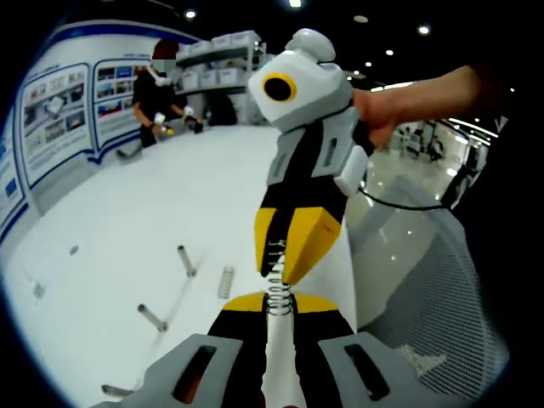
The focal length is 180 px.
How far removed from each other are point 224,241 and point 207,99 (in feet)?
9.77

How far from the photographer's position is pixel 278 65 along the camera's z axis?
0.10m

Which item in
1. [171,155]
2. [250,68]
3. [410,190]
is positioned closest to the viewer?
[410,190]

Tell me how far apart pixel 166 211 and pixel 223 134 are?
3.224ft

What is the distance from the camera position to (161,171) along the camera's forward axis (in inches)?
23.25

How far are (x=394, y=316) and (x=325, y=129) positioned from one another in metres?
0.26

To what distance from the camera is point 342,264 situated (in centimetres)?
27.7

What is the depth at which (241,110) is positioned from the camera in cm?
209.7

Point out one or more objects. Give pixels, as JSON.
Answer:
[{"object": "spring", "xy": [276, 281]}]

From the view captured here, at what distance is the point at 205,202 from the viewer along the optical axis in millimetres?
418

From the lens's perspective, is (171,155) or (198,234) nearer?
(198,234)

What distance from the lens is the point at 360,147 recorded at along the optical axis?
0.338ft

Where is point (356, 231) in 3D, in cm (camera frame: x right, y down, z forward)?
(16.6, 4.7, 33.9)

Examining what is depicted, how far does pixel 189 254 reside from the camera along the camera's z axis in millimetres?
278

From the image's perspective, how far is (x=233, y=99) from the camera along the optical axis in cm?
202.7

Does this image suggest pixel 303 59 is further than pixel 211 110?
No

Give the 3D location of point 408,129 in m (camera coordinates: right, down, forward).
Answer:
(4.132, -2.435, 4.067)

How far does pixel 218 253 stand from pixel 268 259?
0.20 metres
